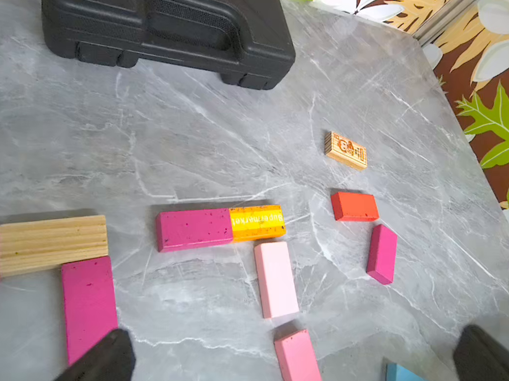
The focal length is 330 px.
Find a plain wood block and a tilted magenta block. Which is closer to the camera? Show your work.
Plain wood block: pixel (52, 244), depth ≈ 21.9 cm
Tilted magenta block: pixel (382, 253), depth ≈ 38.8 cm
Comparison: 21.9 < 38.8
Answer: plain wood block
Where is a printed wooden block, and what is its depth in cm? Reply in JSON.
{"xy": [344, 149], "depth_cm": 42.9}
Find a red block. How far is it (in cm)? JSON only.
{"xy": [354, 206], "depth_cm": 39.4}
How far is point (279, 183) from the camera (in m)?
0.365
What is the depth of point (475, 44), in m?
0.733
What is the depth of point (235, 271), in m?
0.296
